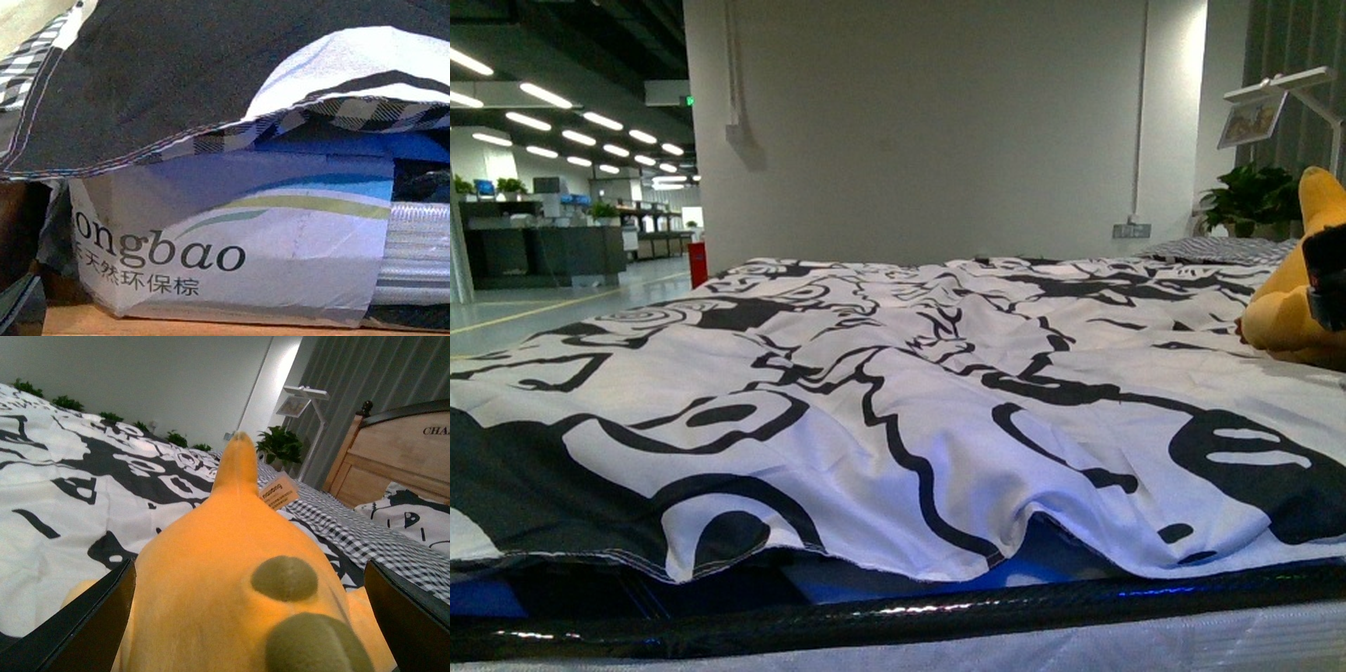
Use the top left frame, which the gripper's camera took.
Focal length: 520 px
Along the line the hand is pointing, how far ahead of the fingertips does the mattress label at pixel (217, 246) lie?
around 7.7 centimetres
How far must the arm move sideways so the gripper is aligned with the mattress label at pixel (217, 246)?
0.4 centimetres left
